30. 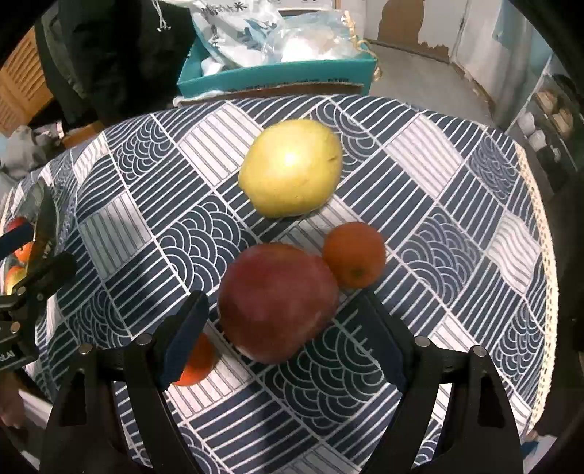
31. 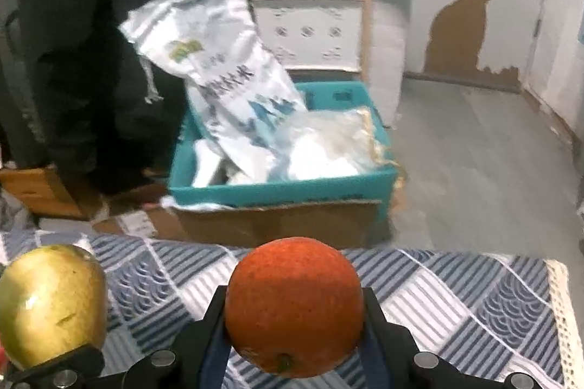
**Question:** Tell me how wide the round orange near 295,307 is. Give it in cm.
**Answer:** 4.1 centimetres

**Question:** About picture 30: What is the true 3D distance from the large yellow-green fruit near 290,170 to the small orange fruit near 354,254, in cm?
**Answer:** 6.6 centimetres

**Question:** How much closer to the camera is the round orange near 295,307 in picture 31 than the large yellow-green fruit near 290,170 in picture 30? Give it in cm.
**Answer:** 4.9 centimetres

